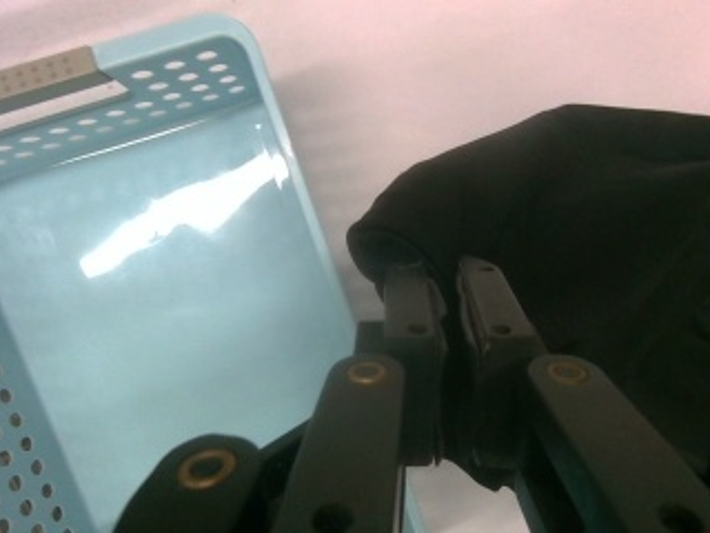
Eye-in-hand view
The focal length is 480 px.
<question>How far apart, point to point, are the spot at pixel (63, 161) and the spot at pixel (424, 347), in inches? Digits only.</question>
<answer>11.0</answer>
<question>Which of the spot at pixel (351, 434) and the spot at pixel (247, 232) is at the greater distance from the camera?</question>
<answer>spot at pixel (247, 232)</answer>
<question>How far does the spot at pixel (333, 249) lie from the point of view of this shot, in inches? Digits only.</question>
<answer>11.7</answer>
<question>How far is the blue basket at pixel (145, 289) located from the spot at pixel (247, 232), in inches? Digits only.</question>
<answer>2.7</answer>
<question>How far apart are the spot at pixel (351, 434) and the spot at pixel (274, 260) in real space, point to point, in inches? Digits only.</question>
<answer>9.5</answer>
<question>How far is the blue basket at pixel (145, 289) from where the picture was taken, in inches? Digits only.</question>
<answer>11.6</answer>
